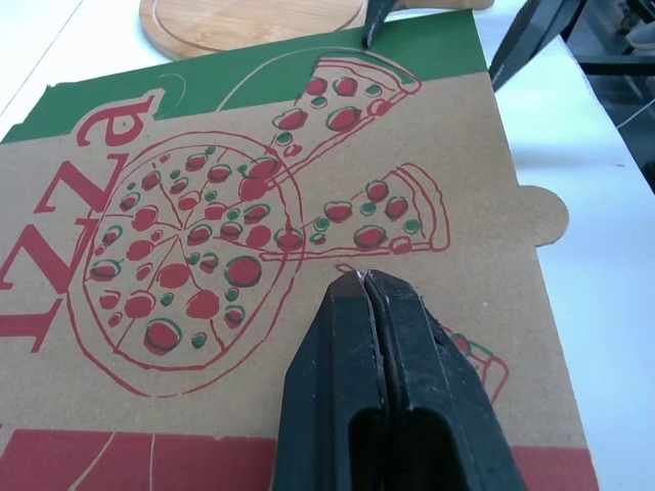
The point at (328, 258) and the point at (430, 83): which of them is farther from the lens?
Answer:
The point at (430, 83).
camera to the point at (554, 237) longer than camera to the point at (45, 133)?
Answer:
No.
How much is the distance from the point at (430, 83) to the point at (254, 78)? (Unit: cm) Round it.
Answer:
7 cm.
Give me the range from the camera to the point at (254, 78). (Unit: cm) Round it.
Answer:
16 cm.
